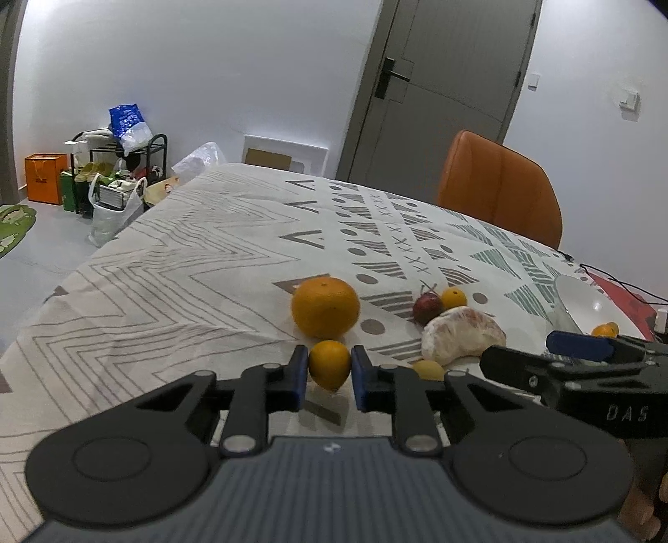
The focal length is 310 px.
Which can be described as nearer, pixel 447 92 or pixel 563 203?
pixel 563 203

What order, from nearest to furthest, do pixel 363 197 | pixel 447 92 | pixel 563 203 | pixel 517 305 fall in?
pixel 517 305, pixel 363 197, pixel 563 203, pixel 447 92

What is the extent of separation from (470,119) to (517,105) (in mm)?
341

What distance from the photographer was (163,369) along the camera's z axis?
15.0 centimetres

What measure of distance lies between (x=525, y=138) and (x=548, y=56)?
55.4cm

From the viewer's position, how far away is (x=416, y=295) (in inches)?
10.33

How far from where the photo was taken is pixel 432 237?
0.384 m

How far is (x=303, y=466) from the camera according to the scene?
5.3 cm

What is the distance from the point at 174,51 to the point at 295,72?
0.729 metres

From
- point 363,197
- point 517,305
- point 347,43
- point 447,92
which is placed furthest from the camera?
point 447,92

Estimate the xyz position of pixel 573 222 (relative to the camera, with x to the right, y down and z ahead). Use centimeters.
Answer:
(102.3, -24.1, 100.7)

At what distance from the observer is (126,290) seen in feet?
0.616

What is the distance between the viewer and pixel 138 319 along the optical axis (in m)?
0.172

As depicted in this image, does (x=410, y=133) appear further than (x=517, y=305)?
Yes

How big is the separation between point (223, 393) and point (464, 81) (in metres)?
1.863

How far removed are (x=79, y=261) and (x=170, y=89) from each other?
106.4 centimetres

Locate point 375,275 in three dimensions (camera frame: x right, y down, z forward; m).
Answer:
(0.039, -0.004, 0.275)

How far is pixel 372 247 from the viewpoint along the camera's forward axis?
1.071 feet

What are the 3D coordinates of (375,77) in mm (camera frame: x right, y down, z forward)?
(230, -1060, 1370)

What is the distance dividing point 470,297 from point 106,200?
1.671 meters

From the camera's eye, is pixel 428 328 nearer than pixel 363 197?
Yes

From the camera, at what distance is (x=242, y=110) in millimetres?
1461

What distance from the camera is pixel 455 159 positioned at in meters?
0.676
